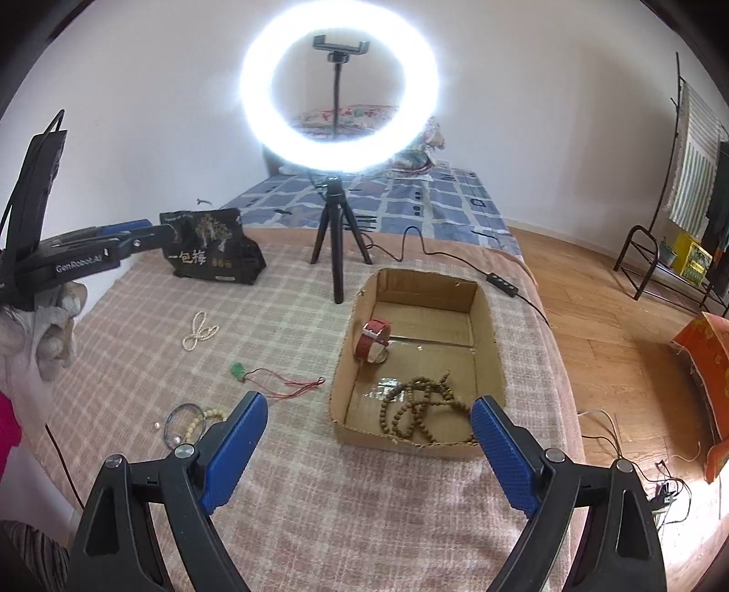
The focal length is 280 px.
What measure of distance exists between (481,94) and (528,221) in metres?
0.854

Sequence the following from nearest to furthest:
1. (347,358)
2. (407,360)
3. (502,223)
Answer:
(347,358) < (407,360) < (502,223)

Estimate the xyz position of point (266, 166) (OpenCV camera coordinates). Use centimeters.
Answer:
(-47.0, -70.5, 113.1)

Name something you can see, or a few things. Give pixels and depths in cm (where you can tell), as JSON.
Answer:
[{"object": "open cardboard box", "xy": [485, 314], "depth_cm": 36.1}, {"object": "tripod", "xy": [338, 191], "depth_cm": 41.0}, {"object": "pearl string", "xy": [199, 330]}, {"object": "wooden floor", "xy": [615, 328]}, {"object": "red watch", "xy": [375, 343]}, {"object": "cream bead bracelet", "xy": [201, 421]}]

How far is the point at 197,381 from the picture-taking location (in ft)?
1.088

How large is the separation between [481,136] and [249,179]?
1261mm

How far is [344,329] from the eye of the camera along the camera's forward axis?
0.416 metres

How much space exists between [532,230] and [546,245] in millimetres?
180

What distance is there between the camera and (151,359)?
0.352 metres

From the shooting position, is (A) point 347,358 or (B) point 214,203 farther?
(B) point 214,203

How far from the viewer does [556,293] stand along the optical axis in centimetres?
106.1

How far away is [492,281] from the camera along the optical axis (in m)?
0.511

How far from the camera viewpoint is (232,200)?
95.9 cm

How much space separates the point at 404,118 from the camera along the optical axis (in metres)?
0.302

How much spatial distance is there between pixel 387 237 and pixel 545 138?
1.404 metres

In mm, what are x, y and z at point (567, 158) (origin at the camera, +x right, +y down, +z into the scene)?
(1216, -951, 1163)

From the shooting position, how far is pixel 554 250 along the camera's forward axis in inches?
54.54

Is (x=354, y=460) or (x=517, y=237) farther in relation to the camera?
(x=517, y=237)
